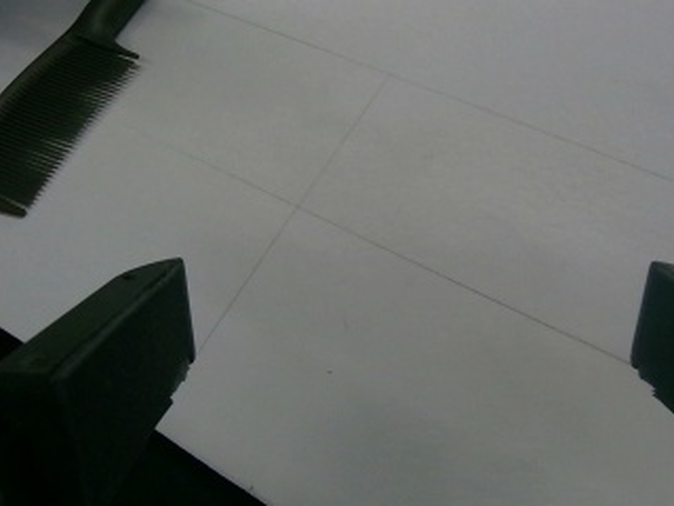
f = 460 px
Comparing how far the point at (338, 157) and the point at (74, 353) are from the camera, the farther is the point at (338, 157).
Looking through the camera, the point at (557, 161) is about 21.2 centimetres away.
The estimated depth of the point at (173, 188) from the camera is 22.6 centimetres.
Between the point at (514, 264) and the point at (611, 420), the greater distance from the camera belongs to the point at (514, 264).
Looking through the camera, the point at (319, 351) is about 18.6 centimetres away.
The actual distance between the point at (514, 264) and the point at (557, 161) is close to 6.0 centimetres.
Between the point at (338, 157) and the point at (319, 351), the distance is 9.5 centimetres.
